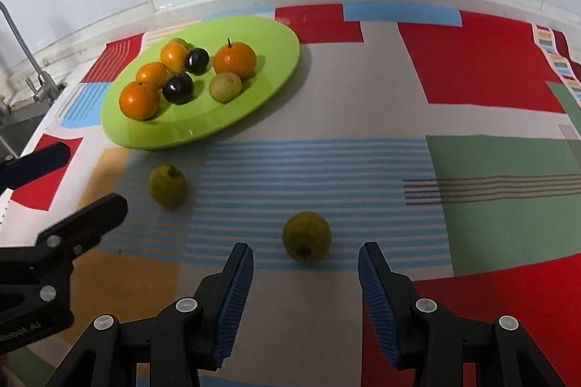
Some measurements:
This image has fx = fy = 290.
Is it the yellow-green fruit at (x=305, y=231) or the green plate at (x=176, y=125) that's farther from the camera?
The green plate lies farther out.

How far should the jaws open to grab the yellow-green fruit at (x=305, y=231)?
That'd be about 2.6 centimeters.

